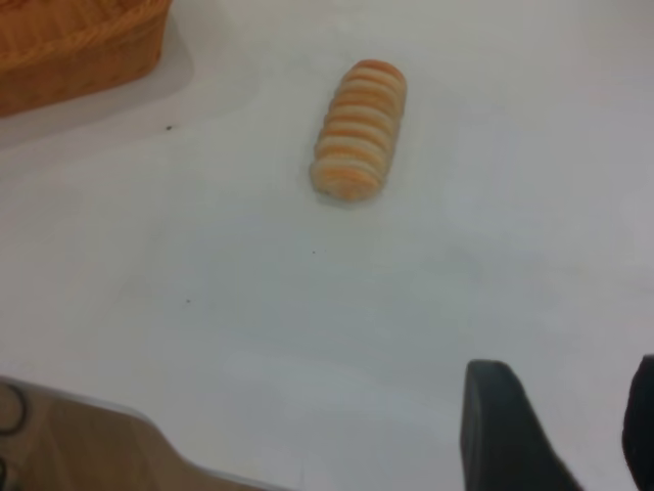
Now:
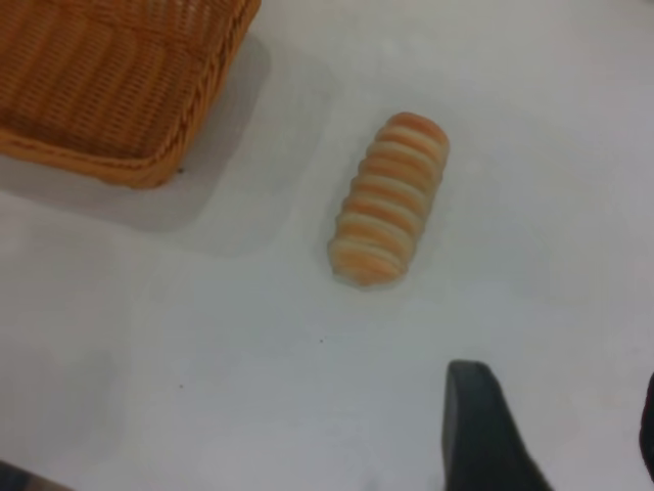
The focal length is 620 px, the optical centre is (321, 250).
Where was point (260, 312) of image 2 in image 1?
[253, 232]
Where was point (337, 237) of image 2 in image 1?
[317, 159]
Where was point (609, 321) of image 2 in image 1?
[567, 219]
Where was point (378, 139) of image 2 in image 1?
[345, 81]
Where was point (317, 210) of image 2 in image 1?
[297, 148]
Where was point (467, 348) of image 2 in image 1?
[445, 248]
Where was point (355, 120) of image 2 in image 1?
[322, 77]
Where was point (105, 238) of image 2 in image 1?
[103, 181]
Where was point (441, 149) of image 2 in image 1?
[402, 87]
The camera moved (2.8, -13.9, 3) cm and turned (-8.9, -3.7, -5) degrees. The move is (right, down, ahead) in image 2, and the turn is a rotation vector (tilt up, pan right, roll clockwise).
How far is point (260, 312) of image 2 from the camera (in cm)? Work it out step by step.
Same point in image 1: (253, 232)
Lens distortion: small
Corrected for the turn = (253, 232) rotated by (8.9, 3.7, 5) degrees = (299, 131)
Disparity in y = 131 - 312 = -181 px
Pixels from centre = 131 - 250 = -119 px
Depth = (focal length * move down - pixels from centre * move ahead) / disparity = (620 * (-13.9) - (-119) * 3) / (-181) = (-8618 - (-357)) / (-181) = -8261 / (-181) = 45.6 cm
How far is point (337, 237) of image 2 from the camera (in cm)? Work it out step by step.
Same point in image 1: (317, 159)
Lens distortion: small
Corrected for the turn = (317, 159) rotated by (8.9, 3.7, 5) degrees = (370, 59)
Disparity in y = 59 - 237 = -178 px
Pixels from centre = 59 - 250 = -191 px
Depth = (focal length * move down - pixels from centre * move ahead) / disparity = (620 * (-13.9) - (-191) * 3) / (-178) = (-8618 - (-573)) / (-178) = -8045 / (-178) = 45.2 cm
